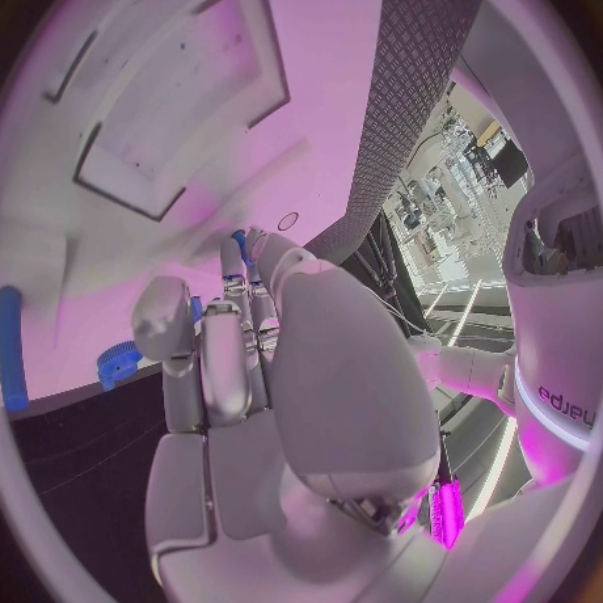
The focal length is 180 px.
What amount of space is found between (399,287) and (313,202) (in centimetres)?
143.1

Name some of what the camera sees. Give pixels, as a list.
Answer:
- blue peg (8, 349)

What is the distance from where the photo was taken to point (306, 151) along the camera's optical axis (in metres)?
0.102

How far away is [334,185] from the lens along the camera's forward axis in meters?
0.164

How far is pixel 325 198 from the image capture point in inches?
6.89

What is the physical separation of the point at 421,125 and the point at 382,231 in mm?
545

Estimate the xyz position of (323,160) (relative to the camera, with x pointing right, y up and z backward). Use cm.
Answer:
(1.7, 8.7, -12.0)

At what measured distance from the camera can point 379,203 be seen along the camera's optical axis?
298 mm

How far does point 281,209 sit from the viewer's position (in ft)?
0.459

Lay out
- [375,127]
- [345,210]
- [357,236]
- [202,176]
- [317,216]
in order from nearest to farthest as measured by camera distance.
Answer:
[202,176] < [375,127] < [317,216] < [345,210] < [357,236]

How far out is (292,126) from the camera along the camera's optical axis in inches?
3.13

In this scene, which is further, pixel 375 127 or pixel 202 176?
pixel 375 127

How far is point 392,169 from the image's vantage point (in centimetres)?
19.9

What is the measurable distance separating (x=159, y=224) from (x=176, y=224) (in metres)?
0.010

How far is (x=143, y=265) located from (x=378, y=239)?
0.775 meters

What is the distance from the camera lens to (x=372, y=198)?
25.9 centimetres

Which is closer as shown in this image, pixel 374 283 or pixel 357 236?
pixel 357 236

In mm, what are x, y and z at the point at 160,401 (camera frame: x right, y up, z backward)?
(-675, -387, -640)
